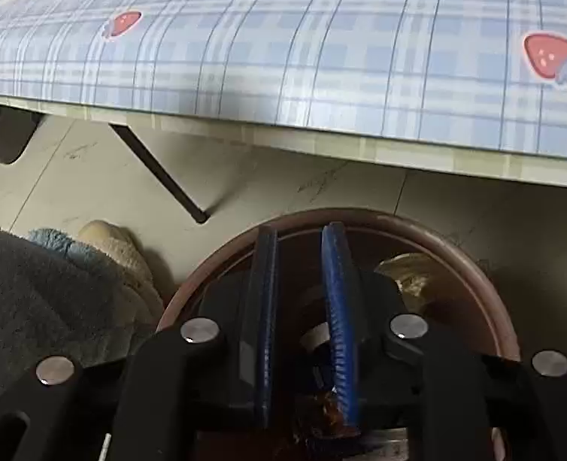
Relative to the camera, the spot at pixel (202, 258) sits at a depth of 774mm.
Between the spot at pixel (30, 222) and the spot at pixel (199, 209), the one more in the foreground is the spot at pixel (199, 209).
Measured from the camera, the spot at pixel (458, 100) is 181mm away.
Measured from the camera, the spot at pixel (301, 330) is 498mm away.
Measured from the camera, the spot at pixel (467, 386) is 68mm away.
